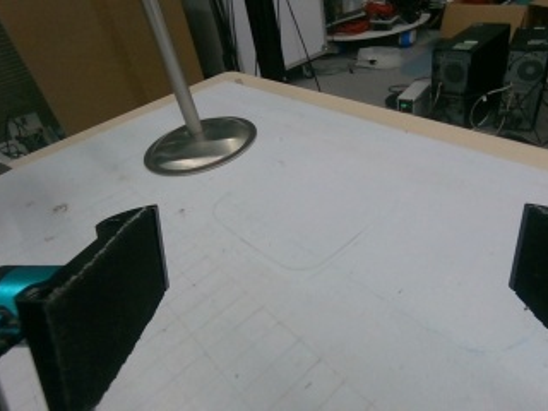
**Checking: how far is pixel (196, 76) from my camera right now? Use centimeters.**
203.9

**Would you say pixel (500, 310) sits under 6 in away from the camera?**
Nope

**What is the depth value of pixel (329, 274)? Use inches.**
10.2

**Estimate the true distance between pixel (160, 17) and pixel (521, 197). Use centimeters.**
38.2

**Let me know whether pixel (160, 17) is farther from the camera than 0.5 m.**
Nope

